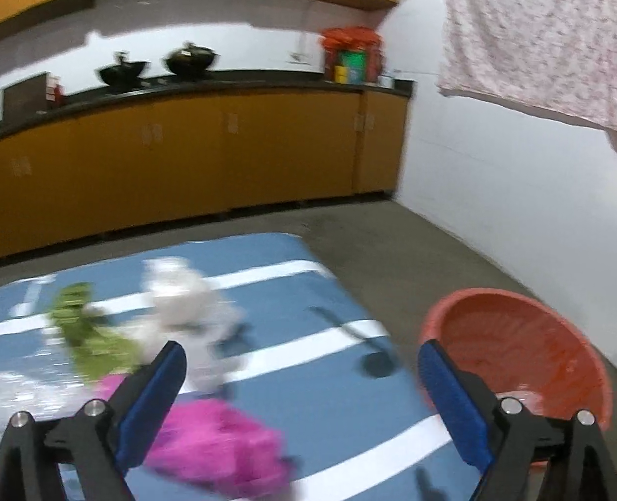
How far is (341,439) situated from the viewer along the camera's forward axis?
0.192 metres

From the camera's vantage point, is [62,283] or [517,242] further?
[517,242]

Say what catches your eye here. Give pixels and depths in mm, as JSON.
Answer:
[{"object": "pink bag", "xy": [216, 450], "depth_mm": 131}, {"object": "white bag", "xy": [182, 307], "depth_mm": 231}, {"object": "blue striped cloth", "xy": [335, 351], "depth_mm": 272}, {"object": "green bag", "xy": [83, 331], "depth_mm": 190}, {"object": "red basket", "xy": [518, 336], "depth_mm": 371}]

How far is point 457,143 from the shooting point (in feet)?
4.851

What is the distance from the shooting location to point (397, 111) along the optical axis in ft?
5.635

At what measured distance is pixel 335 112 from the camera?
1.578m

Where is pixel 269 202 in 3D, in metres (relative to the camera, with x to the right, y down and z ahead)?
(-0.221, -0.271, 1.701)

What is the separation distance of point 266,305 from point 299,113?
1418 mm

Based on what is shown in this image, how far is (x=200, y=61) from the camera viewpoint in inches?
51.62

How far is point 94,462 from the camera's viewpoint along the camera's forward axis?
41 mm

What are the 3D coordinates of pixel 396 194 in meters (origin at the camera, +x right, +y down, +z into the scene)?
(0.620, -0.398, 2.059)

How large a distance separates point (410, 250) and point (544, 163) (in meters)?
0.819

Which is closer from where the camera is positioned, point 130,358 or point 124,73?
point 130,358

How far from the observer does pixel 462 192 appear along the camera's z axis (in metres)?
1.527

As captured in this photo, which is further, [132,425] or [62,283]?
[62,283]

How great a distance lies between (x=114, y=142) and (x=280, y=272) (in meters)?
1.320

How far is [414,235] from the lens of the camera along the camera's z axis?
1.639 meters

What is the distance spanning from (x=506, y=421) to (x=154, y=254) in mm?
443
